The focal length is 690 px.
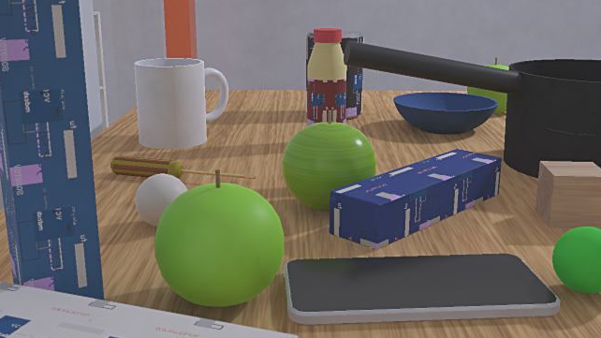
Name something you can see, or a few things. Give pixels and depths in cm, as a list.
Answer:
- box (412,197): 49.6 cm
- bowl (445,118): 78.0 cm
- ball (157,197): 49.8 cm
- phone (414,289): 39.9 cm

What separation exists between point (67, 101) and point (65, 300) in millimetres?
95

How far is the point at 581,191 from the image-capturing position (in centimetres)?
50.9

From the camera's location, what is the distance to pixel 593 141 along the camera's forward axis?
60.3 centimetres

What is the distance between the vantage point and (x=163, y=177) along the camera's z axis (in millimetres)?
508

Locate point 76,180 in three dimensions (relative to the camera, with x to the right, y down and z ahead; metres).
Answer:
(-0.112, 0.006, 0.344)

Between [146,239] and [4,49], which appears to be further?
[146,239]

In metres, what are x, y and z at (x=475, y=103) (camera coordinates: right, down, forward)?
(0.220, -0.083, 0.866)

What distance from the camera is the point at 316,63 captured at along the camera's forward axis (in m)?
0.73

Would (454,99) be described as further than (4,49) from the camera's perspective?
Yes

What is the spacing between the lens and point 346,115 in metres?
0.89

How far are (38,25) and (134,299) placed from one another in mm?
169

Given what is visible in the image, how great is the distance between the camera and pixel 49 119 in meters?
0.33

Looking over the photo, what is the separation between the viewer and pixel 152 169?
0.63m

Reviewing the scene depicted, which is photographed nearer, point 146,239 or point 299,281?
point 299,281

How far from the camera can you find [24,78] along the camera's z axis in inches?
12.62

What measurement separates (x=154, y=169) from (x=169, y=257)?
273 mm

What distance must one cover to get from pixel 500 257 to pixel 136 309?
9.48 inches
